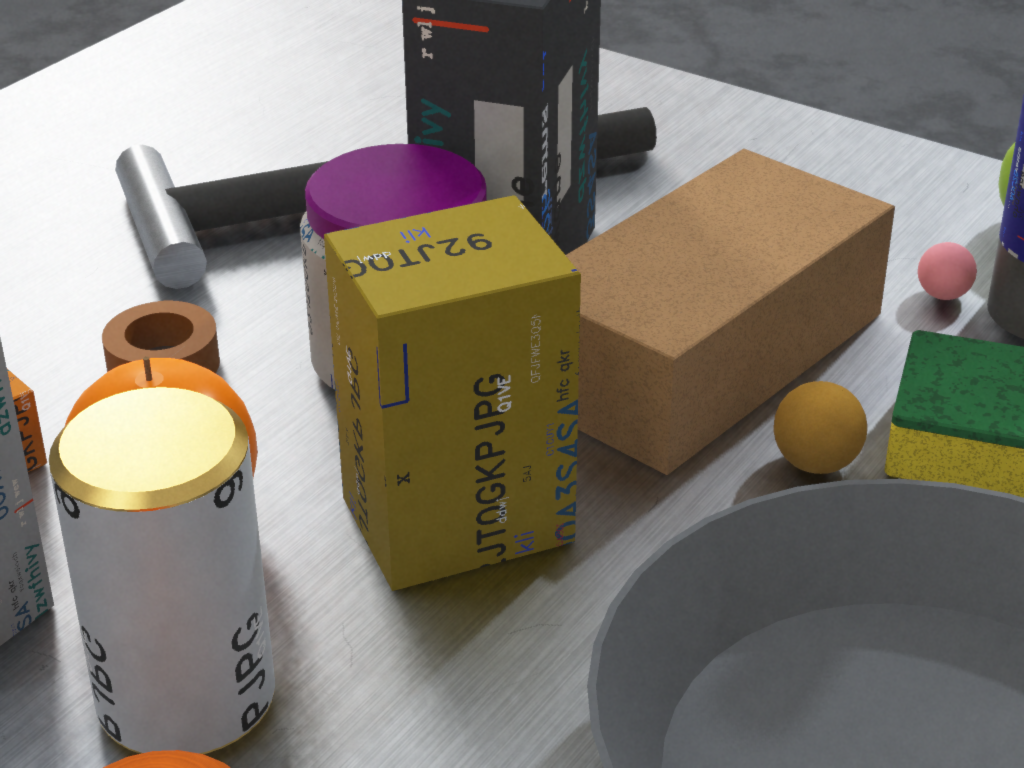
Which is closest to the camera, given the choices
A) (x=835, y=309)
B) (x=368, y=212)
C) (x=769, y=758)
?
(x=769, y=758)

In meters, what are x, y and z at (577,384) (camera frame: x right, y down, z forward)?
(0.025, 0.000, 0.699)

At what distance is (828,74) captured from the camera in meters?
2.746

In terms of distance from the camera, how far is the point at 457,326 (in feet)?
2.171

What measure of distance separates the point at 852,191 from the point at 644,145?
0.588ft

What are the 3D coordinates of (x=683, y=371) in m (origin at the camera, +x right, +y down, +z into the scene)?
(0.072, -0.005, 0.757)

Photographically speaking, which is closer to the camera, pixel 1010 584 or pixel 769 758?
pixel 769 758

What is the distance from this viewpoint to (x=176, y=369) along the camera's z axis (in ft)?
2.378

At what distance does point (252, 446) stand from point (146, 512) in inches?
6.01

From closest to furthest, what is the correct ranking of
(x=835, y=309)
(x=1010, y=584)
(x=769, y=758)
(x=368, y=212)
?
(x=769, y=758) → (x=1010, y=584) → (x=368, y=212) → (x=835, y=309)

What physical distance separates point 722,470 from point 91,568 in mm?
297

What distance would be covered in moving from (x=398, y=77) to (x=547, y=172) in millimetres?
294

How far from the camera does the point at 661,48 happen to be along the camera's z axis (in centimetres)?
282.4

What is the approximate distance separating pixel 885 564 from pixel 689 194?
0.229 m

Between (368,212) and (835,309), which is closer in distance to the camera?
(368,212)

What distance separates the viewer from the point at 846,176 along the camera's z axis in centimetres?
100.1

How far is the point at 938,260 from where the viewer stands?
88.1 cm

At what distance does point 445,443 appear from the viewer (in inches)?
27.16

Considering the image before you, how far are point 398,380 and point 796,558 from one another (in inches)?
6.75

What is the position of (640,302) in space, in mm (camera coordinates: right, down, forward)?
(56, -35, 781)

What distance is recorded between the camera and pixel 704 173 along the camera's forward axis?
0.876 metres

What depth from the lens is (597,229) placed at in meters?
0.955

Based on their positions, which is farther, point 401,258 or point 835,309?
point 835,309
